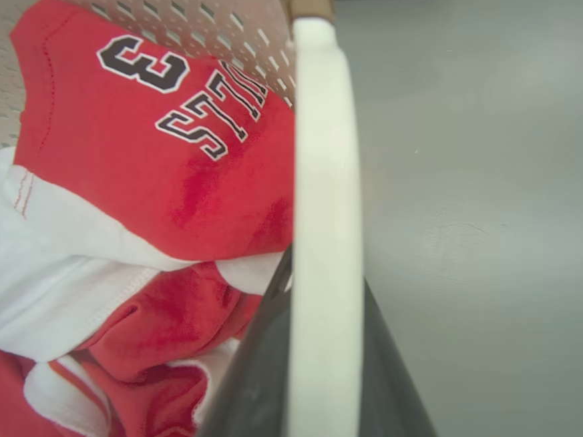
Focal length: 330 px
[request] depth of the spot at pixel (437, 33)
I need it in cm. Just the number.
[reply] 37.8
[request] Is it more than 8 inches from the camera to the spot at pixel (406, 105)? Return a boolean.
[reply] True
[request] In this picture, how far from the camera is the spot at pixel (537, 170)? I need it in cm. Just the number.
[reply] 26.8
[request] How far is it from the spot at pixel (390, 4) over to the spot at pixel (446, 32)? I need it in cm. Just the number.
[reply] 8.0
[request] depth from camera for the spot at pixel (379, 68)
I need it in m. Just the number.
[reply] 0.390
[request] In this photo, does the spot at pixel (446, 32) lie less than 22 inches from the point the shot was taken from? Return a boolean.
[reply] True
